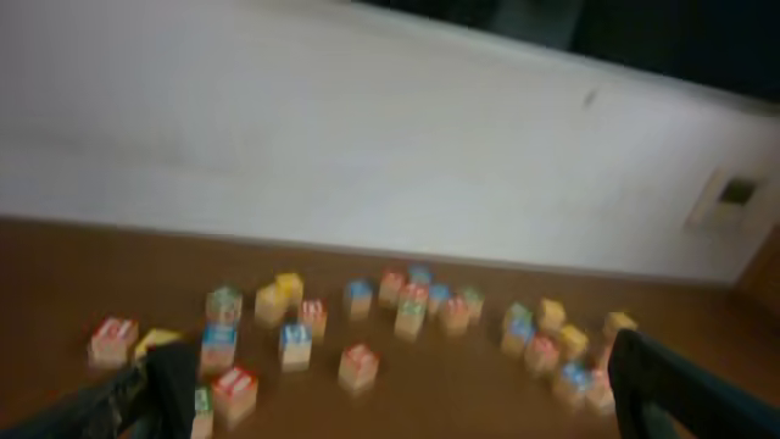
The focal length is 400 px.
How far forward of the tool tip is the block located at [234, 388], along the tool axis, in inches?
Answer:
7.3 inches.
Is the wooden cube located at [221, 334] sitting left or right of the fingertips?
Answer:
Left.
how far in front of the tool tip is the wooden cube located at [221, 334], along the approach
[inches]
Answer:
9.8 inches.
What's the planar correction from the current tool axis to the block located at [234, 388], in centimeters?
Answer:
Left: 14.3 centimeters, down: 22.6 centimeters.
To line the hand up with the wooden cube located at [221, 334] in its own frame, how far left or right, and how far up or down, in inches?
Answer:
Left: 7.0 inches, down: 8.6 inches.
